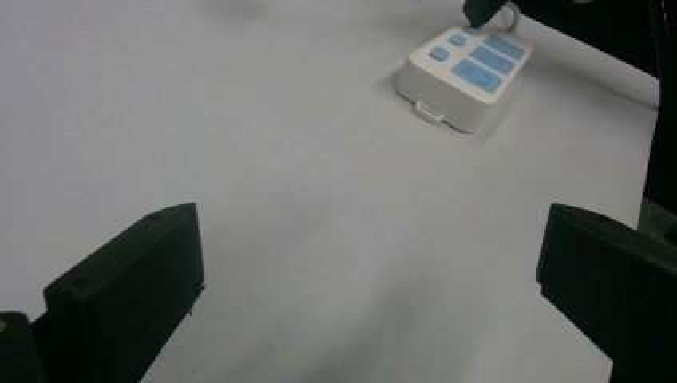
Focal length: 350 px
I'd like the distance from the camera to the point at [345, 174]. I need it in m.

Roughly 0.195 m

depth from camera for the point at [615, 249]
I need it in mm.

Roughly 69 mm

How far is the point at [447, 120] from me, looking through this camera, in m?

Roughly 0.251 m

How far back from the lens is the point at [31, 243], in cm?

Roughly 13.0 cm

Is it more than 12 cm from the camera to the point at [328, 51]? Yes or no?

Yes

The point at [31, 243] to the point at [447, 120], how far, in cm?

Roughly 24.2 cm

